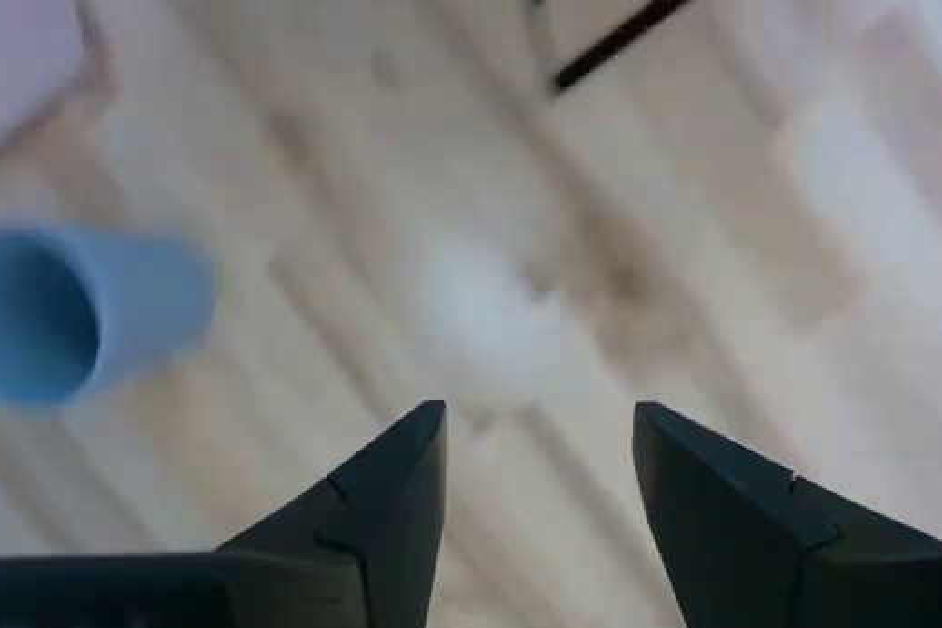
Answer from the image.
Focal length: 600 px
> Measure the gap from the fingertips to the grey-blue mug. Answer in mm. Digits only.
316
